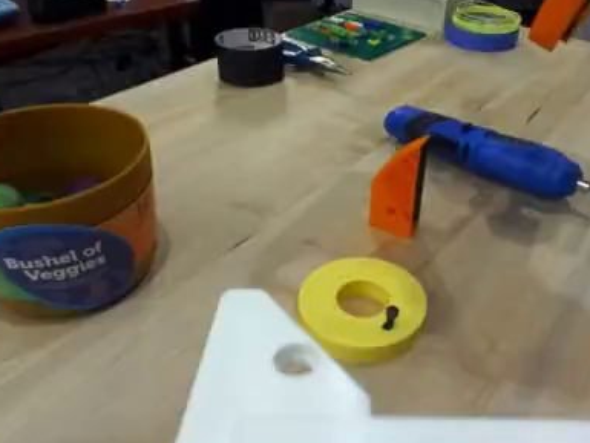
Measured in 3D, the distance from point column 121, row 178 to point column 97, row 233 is 3.8 cm.
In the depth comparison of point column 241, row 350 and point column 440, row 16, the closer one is point column 241, row 350.
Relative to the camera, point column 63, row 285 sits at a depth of 38.1 cm.
